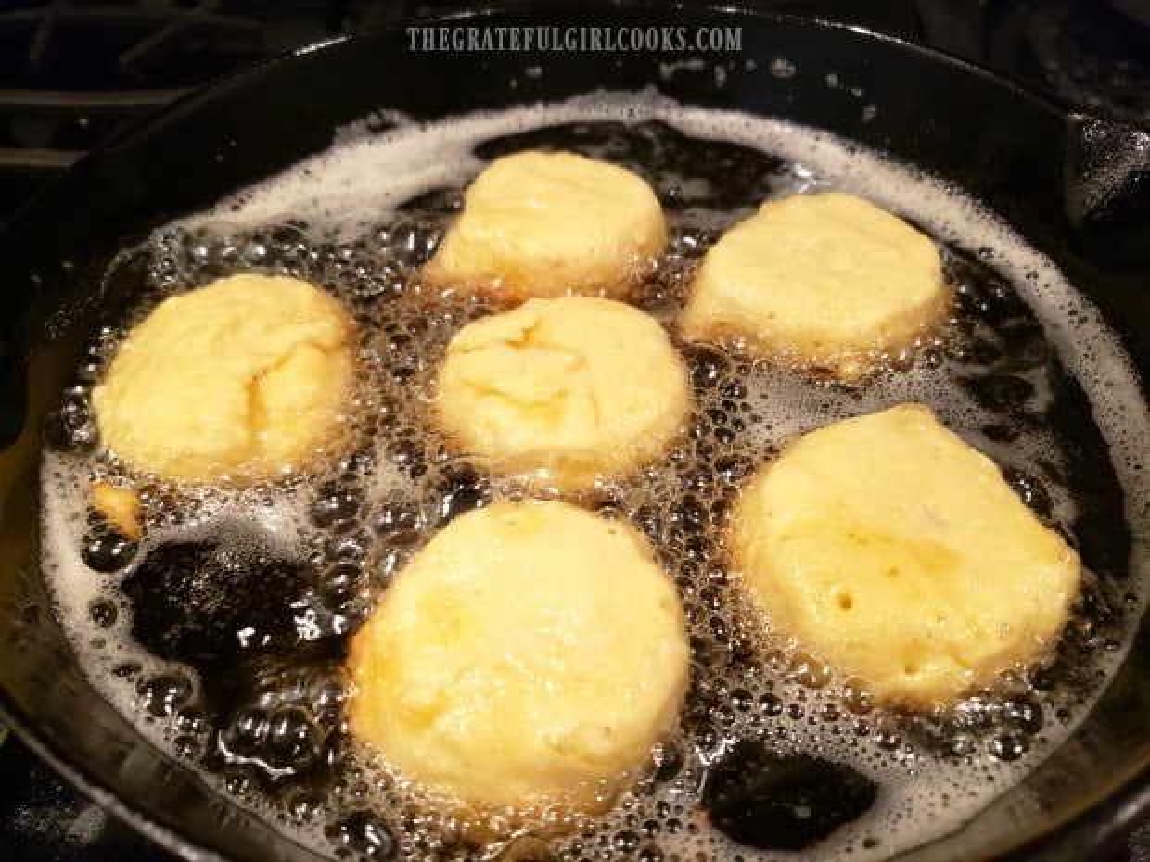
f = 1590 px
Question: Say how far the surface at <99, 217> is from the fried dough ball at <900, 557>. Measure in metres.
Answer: 0.197

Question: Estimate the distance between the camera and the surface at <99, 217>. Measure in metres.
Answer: 0.369

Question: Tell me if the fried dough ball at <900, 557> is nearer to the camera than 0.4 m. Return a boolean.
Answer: True

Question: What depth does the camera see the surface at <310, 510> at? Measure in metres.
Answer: 0.333

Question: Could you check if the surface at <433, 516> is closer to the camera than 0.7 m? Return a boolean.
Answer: True

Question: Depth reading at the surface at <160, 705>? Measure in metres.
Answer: 0.306

